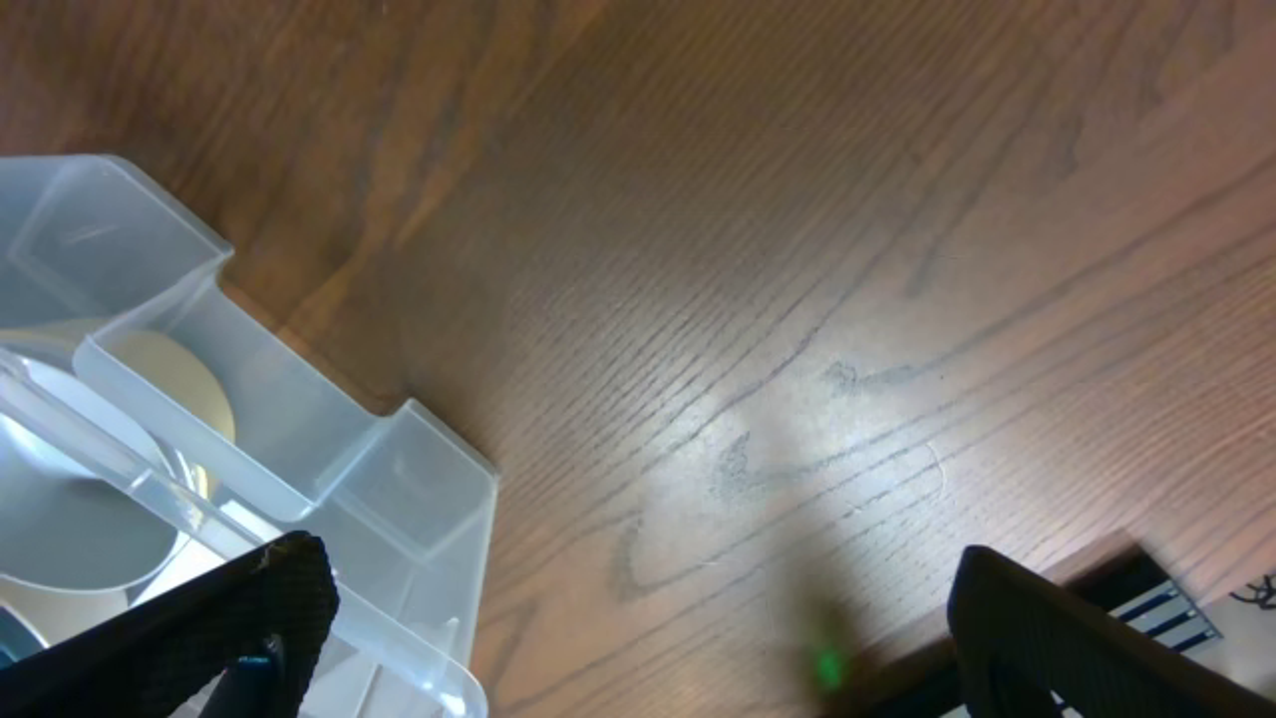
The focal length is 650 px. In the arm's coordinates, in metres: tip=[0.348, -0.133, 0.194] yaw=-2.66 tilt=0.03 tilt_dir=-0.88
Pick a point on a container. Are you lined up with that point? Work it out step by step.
Container: at (264, 435)
Going straight down, the gripper lands at: (638, 253)
Gap right in the image ≈ -0.190 m
Gap up in the image ≈ -0.098 m
Image right, in the arm's axes = (cos(yaw), sin(yaw)) = (cos(-2.66), sin(-2.66)) = (-0.886, -0.463)
Image up, in the arm's axes = (-sin(yaw), cos(yaw)) = (0.463, -0.886)
Move = gap right × image right + gap up × image up = -0.190 × (-0.886, -0.463) + (-0.098) × (0.463, -0.886) = (0.123, 0.175) m
Goal = tip + move = (0.348, -0.133) + (0.123, 0.175) = (0.471, 0.042) m
Distance to move = √(0.123² + 0.175²) = 0.214 m
Lined up (within 0.02 m)? 0.214 ≥ 0.02, so no
